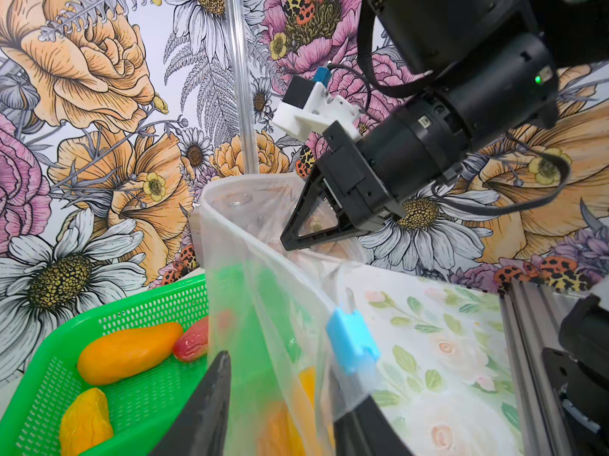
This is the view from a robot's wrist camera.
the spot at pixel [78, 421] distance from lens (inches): 12.0
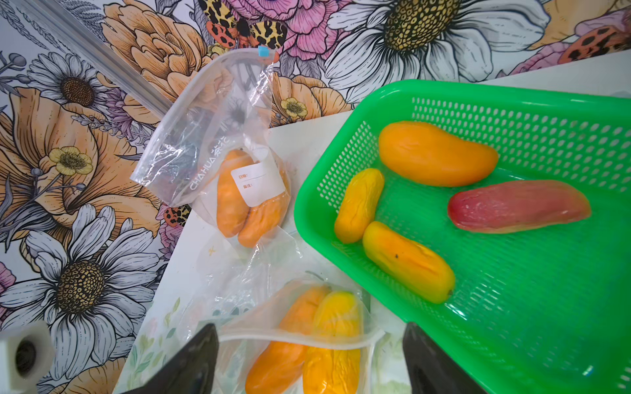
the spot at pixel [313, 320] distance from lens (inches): 10.4
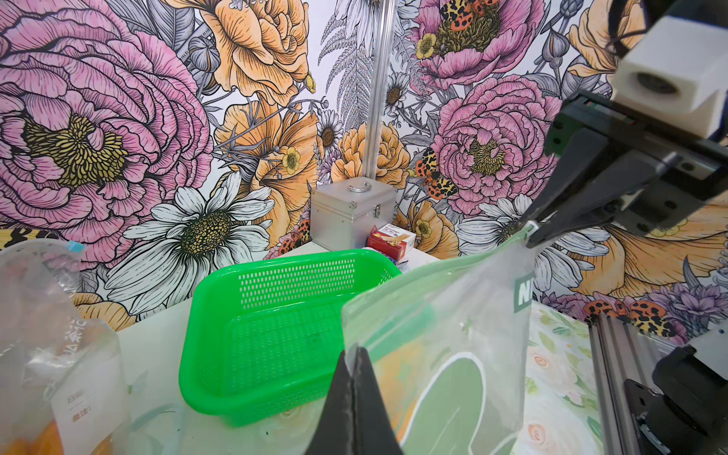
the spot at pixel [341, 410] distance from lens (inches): 2.6
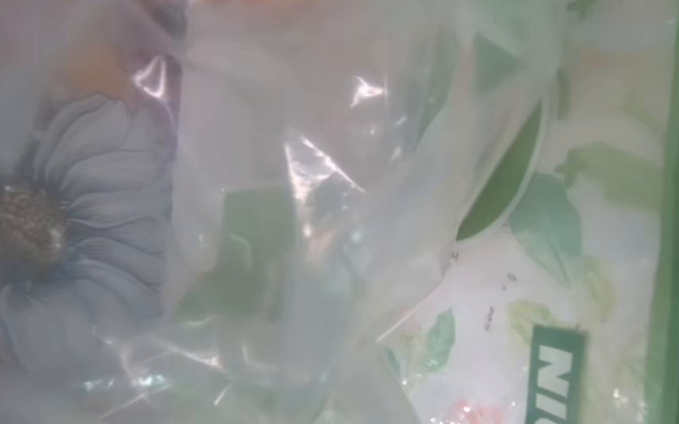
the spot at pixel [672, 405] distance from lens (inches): 5.0
